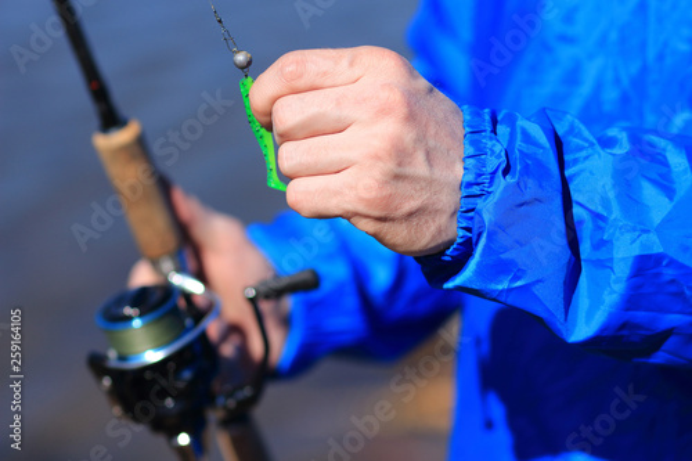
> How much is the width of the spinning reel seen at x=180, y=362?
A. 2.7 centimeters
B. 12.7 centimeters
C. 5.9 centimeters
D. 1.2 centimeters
B.
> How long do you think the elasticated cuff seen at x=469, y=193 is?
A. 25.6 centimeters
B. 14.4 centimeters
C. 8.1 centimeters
C.
